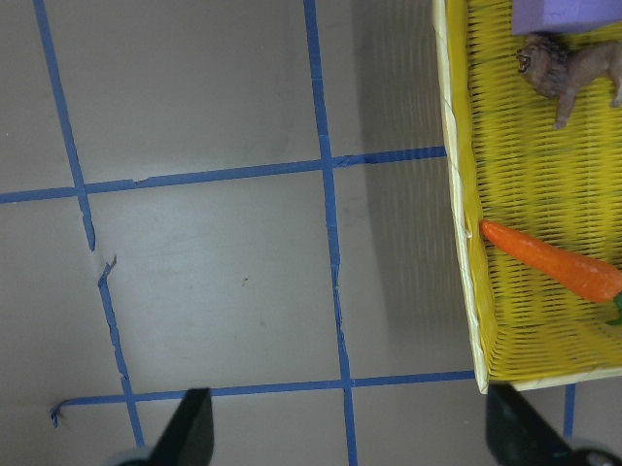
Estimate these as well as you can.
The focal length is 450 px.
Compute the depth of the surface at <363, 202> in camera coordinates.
That's 0.434 metres.
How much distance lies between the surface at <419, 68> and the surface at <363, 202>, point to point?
About 0.130 metres apart.
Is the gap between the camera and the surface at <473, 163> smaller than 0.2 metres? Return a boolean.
False
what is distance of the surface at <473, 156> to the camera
Estimated at 0.406 metres.
